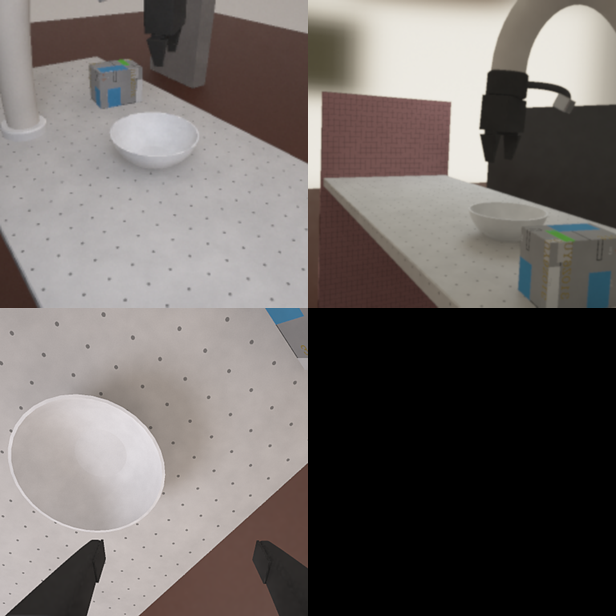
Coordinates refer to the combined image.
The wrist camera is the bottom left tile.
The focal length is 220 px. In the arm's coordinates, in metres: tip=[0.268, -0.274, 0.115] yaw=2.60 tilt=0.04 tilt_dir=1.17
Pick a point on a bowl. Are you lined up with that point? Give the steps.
Bowl: at (86, 463)
Going straight down, the gripper lands at: (169, 447)
Offset right in the picture ≈ -0.107 m
Offset up in the picture ≈ -0.021 m
Picture right, in the arm's axes = (cos(yaw), sin(yaw)) = (cos(2.60), sin(2.60)) = (-0.857, 0.516)
Picture up, in the arm's axes = (-sin(yaw), cos(yaw)) = (-0.516, -0.857)
Move = offset right × picture right + offset up × picture up = -0.107 × (-0.857, 0.516) + (-0.021) × (-0.516, -0.857) = (0.103, -0.037) m
Goal = tip + move = (0.268, -0.274) + (0.103, -0.037) = (0.371, -0.311) m
Length of the move = √(0.103² + (-0.037)²) = 0.109 m
Lined up (within 0.02 m)? 0.109 ≥ 0.02, so no
